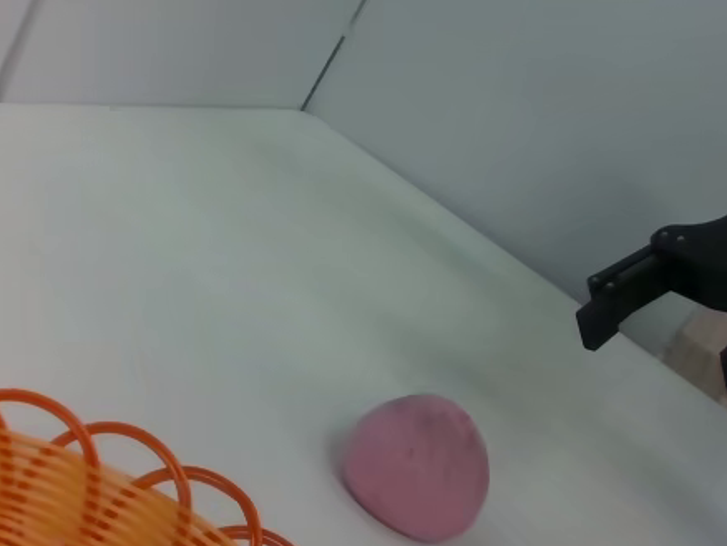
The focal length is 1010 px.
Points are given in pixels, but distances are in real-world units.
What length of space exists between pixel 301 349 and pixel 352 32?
1.456ft

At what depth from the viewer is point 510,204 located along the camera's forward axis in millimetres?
851

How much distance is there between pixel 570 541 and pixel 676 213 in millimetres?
382

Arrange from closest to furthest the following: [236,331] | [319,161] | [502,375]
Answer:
[236,331]
[502,375]
[319,161]

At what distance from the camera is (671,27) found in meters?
0.774

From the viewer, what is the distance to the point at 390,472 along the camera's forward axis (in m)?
0.415

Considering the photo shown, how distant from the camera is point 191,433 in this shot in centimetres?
40.1

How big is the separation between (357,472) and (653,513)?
219 millimetres

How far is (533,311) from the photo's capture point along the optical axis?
756mm

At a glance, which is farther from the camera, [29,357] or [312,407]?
[312,407]

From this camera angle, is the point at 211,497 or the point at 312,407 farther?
the point at 312,407

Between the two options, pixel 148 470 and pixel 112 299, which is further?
pixel 112 299

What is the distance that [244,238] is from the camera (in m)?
0.592

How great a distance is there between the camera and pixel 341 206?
732 millimetres

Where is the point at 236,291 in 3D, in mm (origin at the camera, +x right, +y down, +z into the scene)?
(-67, 10, 529)

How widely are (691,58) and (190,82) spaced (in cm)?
37.3

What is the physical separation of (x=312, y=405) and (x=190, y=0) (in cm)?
31.5

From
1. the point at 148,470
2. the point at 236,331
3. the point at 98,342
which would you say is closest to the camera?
the point at 148,470

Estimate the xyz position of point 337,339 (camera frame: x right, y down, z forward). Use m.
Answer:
(-0.014, 0.036, 0.542)

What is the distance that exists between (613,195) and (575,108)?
75 millimetres

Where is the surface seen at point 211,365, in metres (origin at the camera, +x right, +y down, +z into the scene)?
(-0.068, 0.042, 0.452)

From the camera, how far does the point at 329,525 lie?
39.9cm

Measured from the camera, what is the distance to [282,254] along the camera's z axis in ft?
1.977
